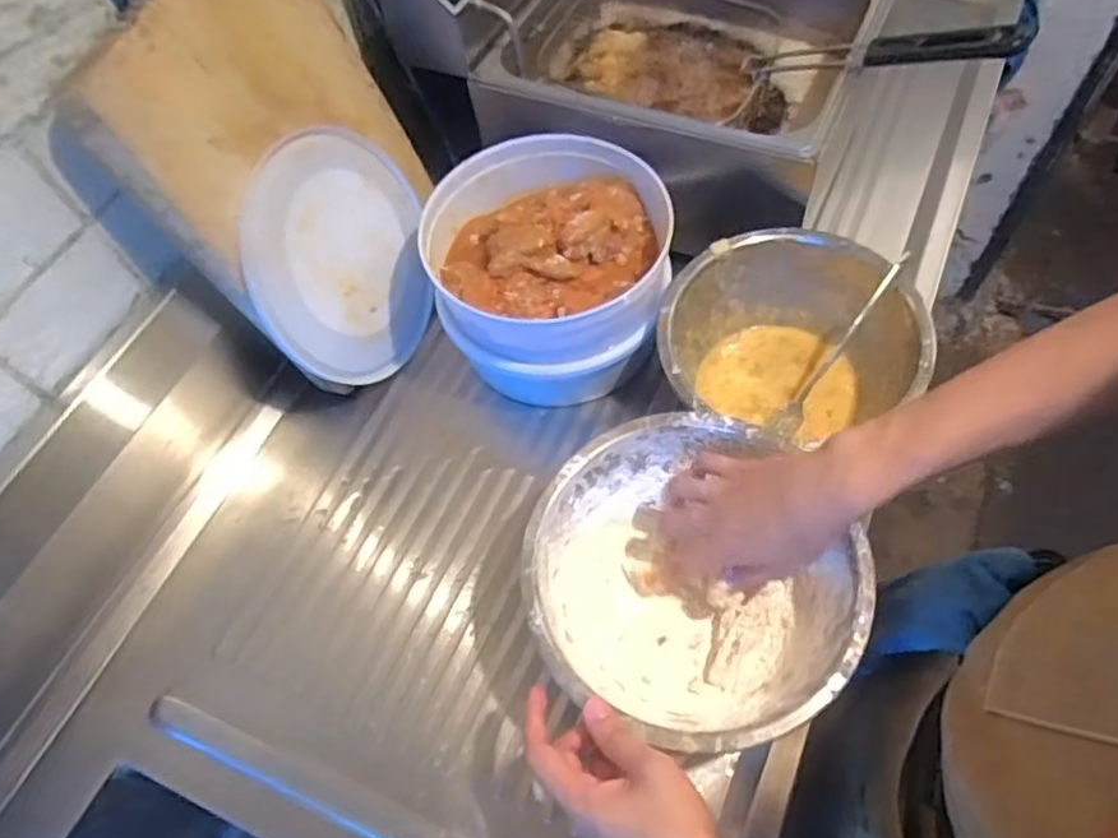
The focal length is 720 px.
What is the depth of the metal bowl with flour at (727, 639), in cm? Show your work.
Edge pixels: (520, 585), (875, 585)
Actual size ≈ 26.1 cm
Size in the image = 875 − 520 = 355 px
Depth = focal length × actual size / size in the image = 720 × 26.1 / 355 = 52.9 cm
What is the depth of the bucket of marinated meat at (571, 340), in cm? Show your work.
Edge pixels: (544, 133), (544, 407)
Actual size ≈ 24.8 cm
Size in the image = 407 − 133 = 274 px
Depth = focal length × actual size / size in the image = 720 × 24.8 / 274 = 65.2 cm
